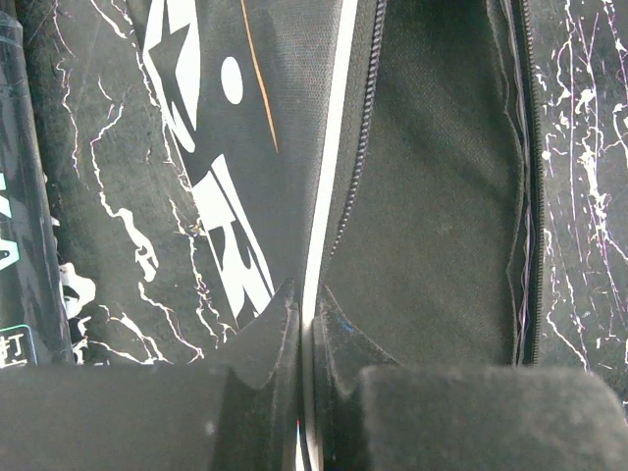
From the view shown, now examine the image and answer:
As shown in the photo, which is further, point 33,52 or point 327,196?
point 33,52

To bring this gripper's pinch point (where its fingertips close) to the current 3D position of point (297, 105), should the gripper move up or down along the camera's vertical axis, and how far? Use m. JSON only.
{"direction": "up", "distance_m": 0.046}

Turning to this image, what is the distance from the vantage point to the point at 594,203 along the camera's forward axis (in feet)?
1.121

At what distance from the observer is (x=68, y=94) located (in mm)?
275

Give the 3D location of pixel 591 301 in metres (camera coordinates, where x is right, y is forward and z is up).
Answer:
(0.230, 0.351, -0.055)

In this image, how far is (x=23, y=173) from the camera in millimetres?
239

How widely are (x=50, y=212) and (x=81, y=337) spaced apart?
3.45 inches

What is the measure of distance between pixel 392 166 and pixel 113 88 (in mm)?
193

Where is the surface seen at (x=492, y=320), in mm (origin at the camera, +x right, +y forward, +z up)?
(95, 226, -45)

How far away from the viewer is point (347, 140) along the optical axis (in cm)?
7.7

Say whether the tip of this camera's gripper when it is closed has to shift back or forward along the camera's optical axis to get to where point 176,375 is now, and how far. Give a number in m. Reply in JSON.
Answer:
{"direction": "back", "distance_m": 0.116}

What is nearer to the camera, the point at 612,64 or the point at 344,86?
the point at 344,86

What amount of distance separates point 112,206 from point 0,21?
11.9cm

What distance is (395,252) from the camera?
224 millimetres

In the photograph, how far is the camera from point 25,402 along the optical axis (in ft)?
0.104

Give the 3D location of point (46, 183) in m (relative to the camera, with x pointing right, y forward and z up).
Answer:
(-0.176, 0.278, 0.035)

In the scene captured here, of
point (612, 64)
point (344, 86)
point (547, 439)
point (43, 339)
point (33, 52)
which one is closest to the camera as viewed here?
point (547, 439)

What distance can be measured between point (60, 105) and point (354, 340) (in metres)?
0.275

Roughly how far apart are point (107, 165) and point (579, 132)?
1.155 ft

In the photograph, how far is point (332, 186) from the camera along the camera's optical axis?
0.256ft

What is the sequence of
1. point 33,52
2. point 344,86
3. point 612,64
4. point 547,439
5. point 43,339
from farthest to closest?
point 612,64, point 33,52, point 43,339, point 344,86, point 547,439

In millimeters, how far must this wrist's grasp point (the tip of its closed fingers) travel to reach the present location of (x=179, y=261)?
173

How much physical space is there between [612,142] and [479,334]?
0.742ft

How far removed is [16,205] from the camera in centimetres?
23.3

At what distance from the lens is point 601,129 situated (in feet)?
1.103

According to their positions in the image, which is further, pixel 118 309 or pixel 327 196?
pixel 118 309

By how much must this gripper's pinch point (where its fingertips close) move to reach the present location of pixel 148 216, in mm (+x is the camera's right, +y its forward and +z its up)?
(-110, 141, 32)
